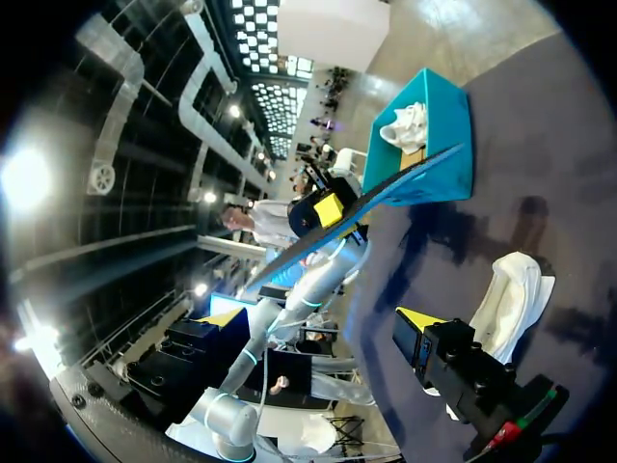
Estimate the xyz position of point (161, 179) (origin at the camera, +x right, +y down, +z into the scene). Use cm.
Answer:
(-382.4, -136.1, 356.7)

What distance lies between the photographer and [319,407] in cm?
244.1

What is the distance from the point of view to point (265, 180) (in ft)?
23.434

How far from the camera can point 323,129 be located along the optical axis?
6.436 meters

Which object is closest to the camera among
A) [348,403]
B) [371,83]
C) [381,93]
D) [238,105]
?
[348,403]

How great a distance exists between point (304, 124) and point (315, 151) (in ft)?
3.779

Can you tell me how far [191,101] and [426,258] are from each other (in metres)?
5.609

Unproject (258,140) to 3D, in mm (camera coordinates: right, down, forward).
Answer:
(-2398, -3662, 6803)

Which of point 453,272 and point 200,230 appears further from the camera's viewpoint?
point 200,230

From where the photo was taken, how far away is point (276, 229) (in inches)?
60.02

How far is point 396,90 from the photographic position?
2427 mm

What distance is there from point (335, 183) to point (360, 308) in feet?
2.260

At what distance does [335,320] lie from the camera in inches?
149.09

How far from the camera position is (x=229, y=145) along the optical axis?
5.923 m

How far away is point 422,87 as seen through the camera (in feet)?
1.215

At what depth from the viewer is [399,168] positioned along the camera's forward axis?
0.684m

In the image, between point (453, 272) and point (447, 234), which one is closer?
point (453, 272)

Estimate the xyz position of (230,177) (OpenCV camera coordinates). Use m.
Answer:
(-3.339, -2.198, 6.666)

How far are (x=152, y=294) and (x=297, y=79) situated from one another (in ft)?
26.086

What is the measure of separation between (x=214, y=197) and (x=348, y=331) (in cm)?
663.6

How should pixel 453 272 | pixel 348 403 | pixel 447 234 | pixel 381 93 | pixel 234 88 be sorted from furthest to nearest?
pixel 234 88 > pixel 381 93 > pixel 348 403 > pixel 447 234 > pixel 453 272

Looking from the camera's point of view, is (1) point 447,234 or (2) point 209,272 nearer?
(1) point 447,234

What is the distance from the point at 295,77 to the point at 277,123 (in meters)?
1.924
